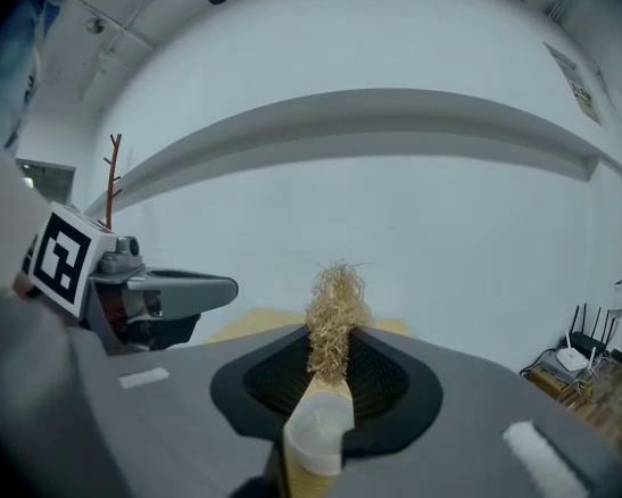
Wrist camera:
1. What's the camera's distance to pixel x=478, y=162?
38.7 cm
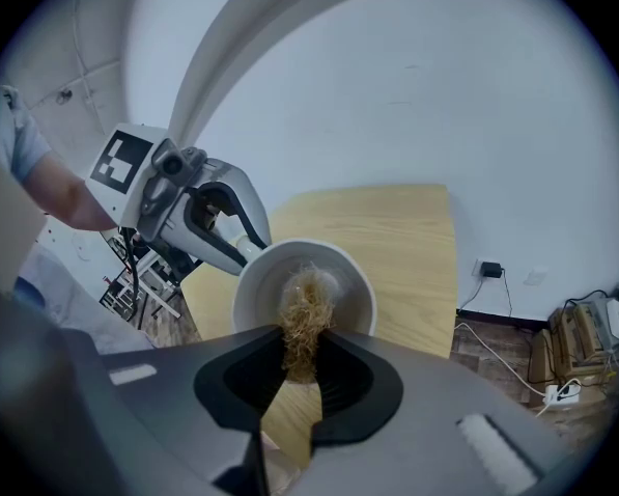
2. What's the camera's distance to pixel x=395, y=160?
40.6 cm
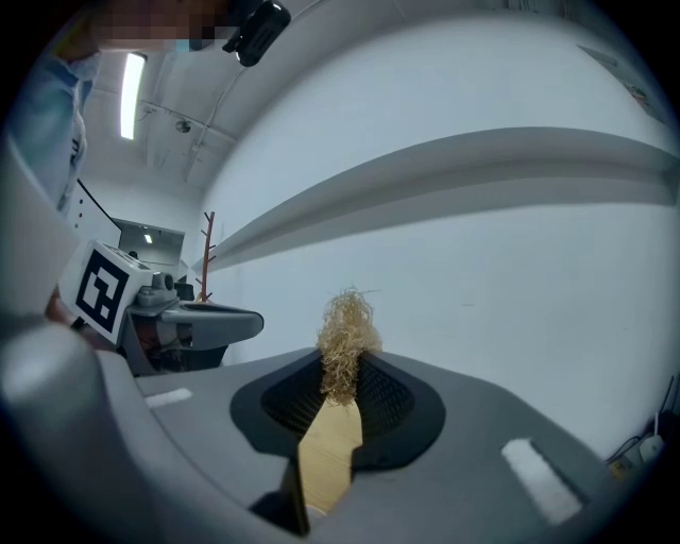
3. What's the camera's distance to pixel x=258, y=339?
89.6 cm
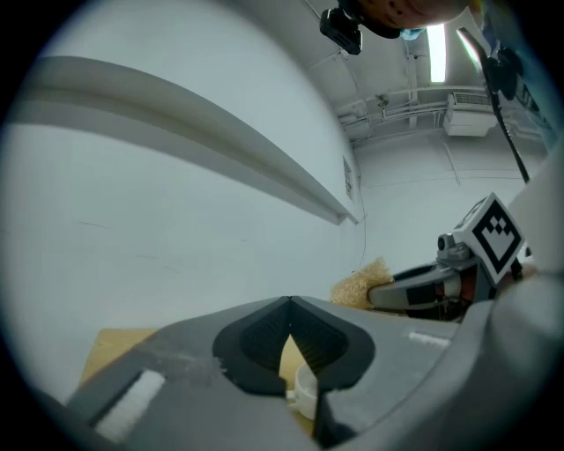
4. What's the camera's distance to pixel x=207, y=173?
43.3 cm
